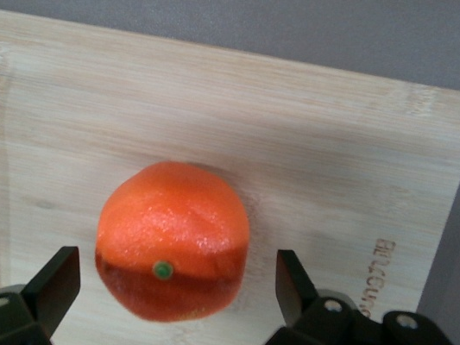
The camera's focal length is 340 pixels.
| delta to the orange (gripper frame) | left: 0.0 cm, up: 2.1 cm and back: 2.5 cm |
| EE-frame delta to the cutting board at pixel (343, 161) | right: 8.7 cm, up: 5.0 cm and forward: 1.8 cm |
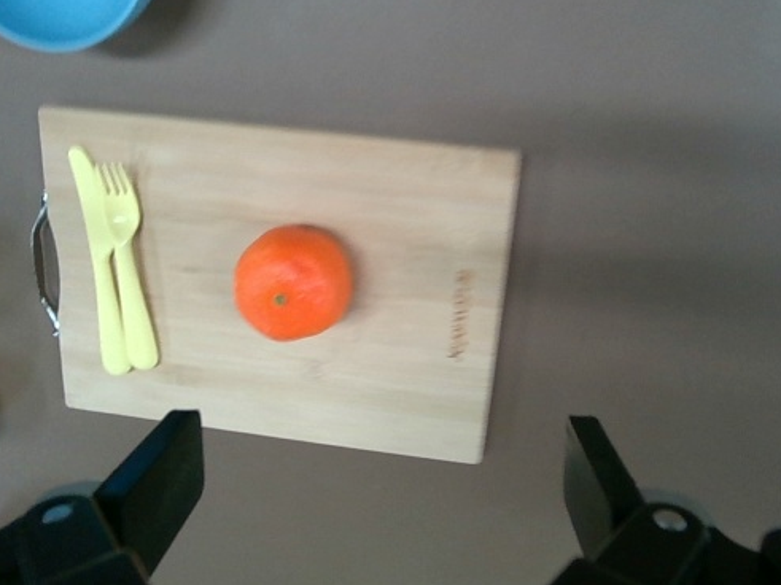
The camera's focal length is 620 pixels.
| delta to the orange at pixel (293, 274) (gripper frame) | left: 7.0 cm, up: 0.8 cm and forward: 21.7 cm |
